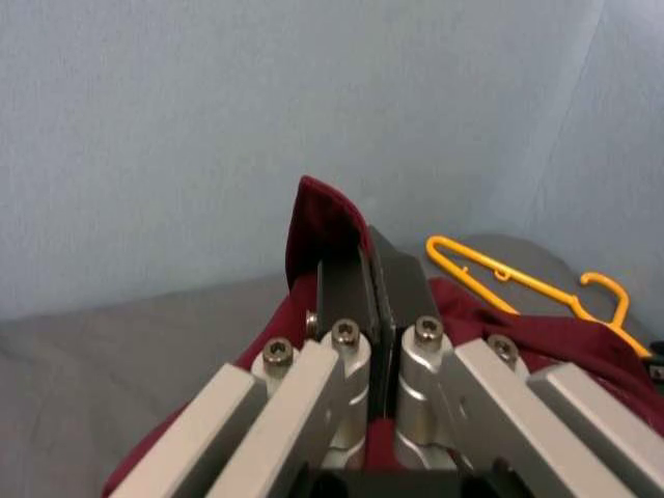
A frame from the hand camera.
the surface at (547, 117) further from lens than the surface at (344, 216)
(Y/N)
Answer: Y.
Say the depth of the surface at (131, 33). Answer in a sentence.
Answer: Along the camera's viewing axis, the surface at (131, 33) is 13.6 inches out.
What's the straight distance from the surface at (189, 342) over to the surface at (131, 33)? Answer in a sentence.
Answer: Measured point to point, the surface at (189, 342) and the surface at (131, 33) are 9.9 inches apart.
